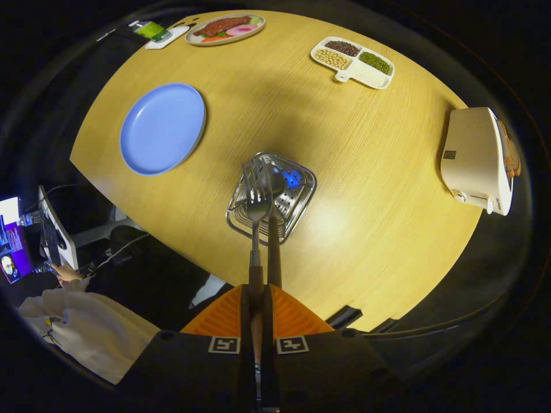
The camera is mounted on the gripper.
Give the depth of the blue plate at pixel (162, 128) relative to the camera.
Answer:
The blue plate at pixel (162, 128) sits 288 mm from the camera.
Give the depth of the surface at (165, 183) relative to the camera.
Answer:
The surface at (165, 183) sits 311 mm from the camera.
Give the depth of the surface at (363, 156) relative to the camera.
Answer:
The surface at (363, 156) sits 274 mm from the camera.
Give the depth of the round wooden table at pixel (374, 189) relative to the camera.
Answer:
The round wooden table at pixel (374, 189) sits 280 mm from the camera.
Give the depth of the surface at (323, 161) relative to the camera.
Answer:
The surface at (323, 161) sits 282 mm from the camera.
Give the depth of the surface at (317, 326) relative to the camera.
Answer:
The surface at (317, 326) sits 79 mm from the camera.
